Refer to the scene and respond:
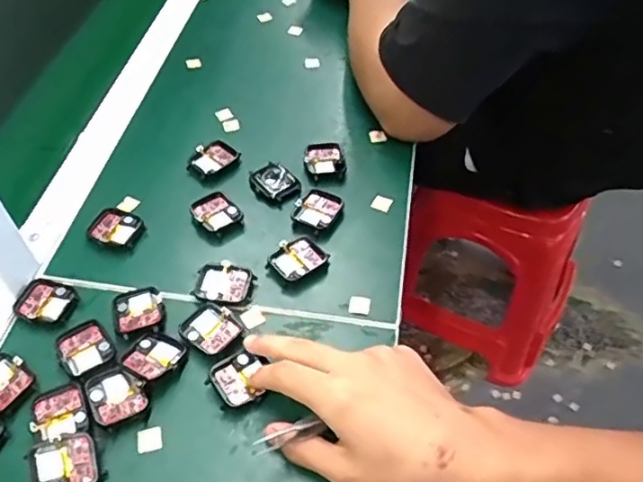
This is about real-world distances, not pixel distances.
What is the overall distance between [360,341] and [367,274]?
0.202ft

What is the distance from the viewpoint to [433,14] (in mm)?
514

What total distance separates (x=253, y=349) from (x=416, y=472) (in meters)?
0.139

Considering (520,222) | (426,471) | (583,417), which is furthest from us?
(583,417)

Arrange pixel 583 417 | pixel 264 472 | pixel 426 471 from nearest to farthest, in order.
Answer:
pixel 426 471 < pixel 264 472 < pixel 583 417

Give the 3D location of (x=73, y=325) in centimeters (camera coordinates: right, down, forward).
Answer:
(-19.2, 6.5, 44.2)

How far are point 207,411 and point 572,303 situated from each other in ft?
3.974

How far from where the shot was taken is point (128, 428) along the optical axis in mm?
395

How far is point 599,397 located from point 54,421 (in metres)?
1.141

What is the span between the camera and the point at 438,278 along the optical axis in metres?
1.502

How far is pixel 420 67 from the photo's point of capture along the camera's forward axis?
1.798 feet

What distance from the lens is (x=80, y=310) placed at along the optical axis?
0.449 metres

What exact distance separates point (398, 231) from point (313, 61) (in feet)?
0.885

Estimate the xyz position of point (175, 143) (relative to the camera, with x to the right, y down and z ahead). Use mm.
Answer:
(-147, -98, 586)

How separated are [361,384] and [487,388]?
97.1 centimetres

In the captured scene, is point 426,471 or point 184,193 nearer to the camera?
point 426,471

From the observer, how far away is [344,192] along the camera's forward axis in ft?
1.752

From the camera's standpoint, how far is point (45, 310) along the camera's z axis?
44.7 centimetres

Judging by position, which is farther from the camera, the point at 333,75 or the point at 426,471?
the point at 333,75

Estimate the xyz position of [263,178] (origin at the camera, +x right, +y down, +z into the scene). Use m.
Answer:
(-0.055, -0.058, 0.544)

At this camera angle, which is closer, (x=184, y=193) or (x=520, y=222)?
(x=184, y=193)

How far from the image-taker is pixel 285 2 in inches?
30.14

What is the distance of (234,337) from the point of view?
43.2 centimetres
